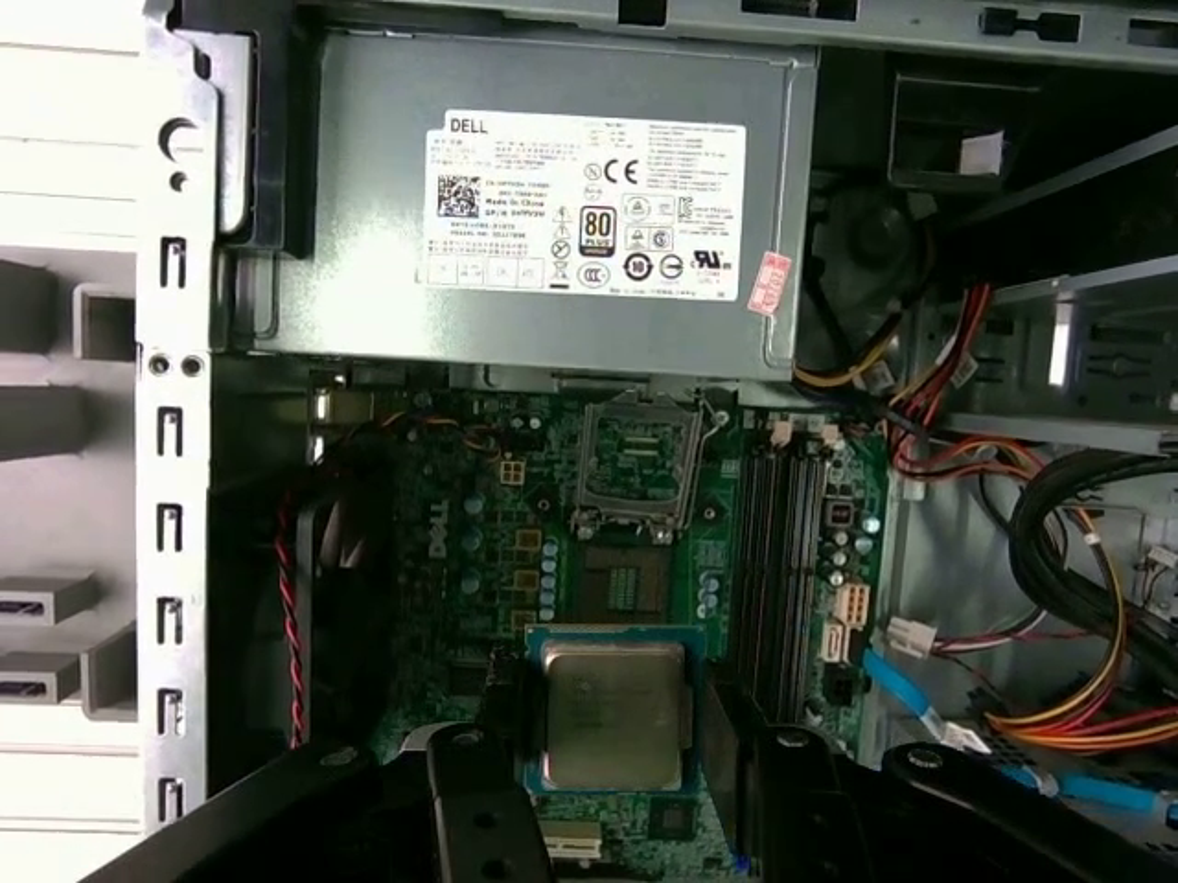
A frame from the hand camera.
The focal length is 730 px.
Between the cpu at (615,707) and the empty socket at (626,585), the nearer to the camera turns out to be the cpu.
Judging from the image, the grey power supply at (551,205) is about 118 mm long.
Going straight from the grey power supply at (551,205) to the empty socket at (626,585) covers 197 mm.
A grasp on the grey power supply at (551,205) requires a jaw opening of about 78 mm.
